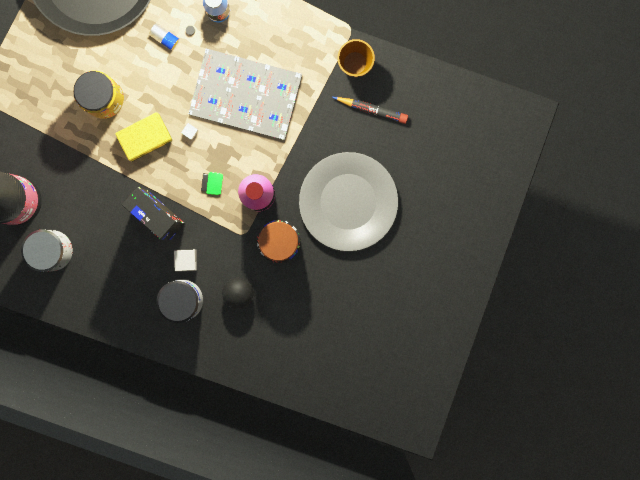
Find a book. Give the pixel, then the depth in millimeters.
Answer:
(245, 94), 2870 millimeters

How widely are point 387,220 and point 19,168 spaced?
2.213 feet

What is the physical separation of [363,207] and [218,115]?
31.1 cm

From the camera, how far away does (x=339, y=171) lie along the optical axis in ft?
9.43

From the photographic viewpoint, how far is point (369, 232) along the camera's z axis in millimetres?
2869

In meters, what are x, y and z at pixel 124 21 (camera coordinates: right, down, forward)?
(-0.351, -0.393, 2.852)

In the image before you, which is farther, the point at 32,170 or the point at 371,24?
the point at 371,24

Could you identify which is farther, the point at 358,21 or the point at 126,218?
the point at 358,21

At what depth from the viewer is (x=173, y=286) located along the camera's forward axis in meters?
2.77

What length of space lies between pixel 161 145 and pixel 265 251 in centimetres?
28.6

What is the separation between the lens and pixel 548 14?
3.57 metres

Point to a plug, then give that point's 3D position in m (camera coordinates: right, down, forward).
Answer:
[212,183], at (-0.195, -0.102, 2.871)

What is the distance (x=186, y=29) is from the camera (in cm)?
287.0

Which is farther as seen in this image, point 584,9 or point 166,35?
point 584,9

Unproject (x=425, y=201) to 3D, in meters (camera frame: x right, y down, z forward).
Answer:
(0.192, -0.070, 2.881)

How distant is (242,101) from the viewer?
287.0 centimetres

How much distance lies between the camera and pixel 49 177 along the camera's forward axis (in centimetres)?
288.2

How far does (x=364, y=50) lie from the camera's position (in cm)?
284.3

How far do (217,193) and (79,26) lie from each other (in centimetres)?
39.0
